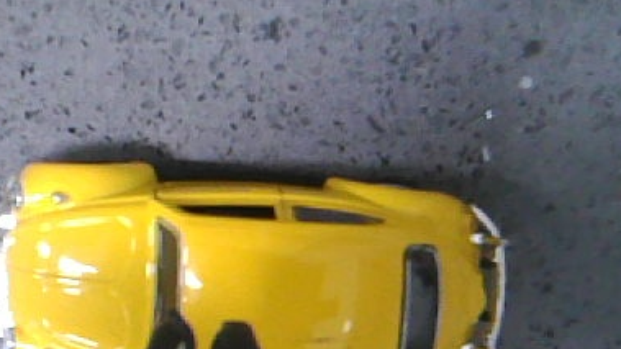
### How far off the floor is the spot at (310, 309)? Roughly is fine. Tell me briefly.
Measured up from the floor, the spot at (310, 309) is at 4 cm.

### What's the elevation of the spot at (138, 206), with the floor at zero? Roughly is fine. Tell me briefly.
The spot at (138, 206) is 3 cm above the floor.

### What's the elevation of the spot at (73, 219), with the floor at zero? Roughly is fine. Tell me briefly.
Measured up from the floor, the spot at (73, 219) is at 2 cm.

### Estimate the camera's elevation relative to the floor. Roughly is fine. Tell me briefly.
The camera is 19 cm above the floor.

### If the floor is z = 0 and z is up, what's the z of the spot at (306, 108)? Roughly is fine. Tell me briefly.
Relative to the floor, the height of the spot at (306, 108) is 0 cm.

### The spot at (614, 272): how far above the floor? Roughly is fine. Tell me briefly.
The spot at (614, 272) is 0 cm above the floor.

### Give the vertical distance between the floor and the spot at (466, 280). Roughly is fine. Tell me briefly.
Relative to the floor, the height of the spot at (466, 280) is 2 cm.

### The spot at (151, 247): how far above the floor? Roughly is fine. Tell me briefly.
Relative to the floor, the height of the spot at (151, 247) is 3 cm.

